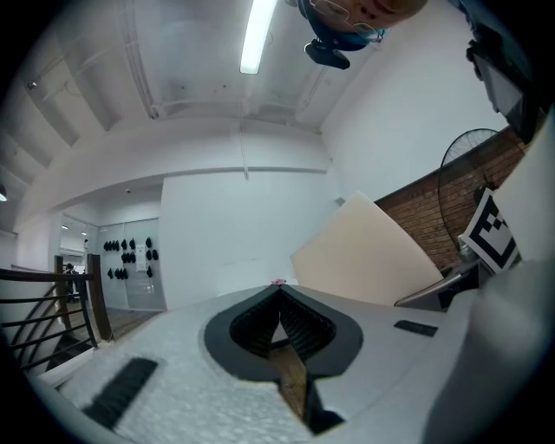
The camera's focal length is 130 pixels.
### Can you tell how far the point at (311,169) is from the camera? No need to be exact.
The depth is 1.89 metres.

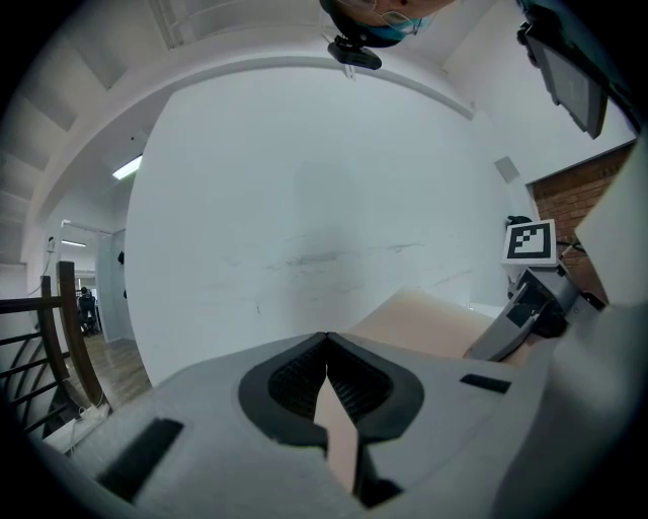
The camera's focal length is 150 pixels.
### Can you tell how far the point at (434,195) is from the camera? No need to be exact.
The depth is 0.53 metres.

